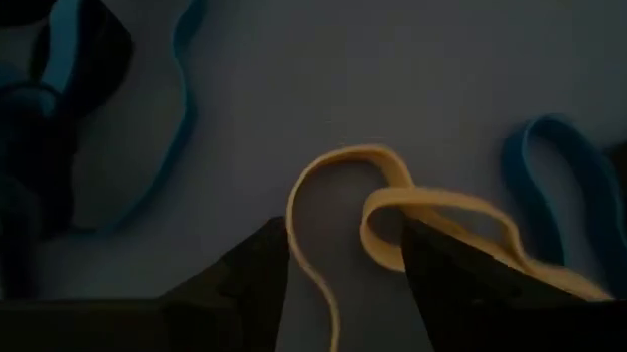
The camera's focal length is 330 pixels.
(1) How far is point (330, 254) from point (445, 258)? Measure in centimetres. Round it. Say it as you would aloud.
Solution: Seven centimetres
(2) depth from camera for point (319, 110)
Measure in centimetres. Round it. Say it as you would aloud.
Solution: Fifteen centimetres
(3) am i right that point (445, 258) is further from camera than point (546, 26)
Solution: No
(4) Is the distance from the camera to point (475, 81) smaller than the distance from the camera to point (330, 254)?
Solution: No
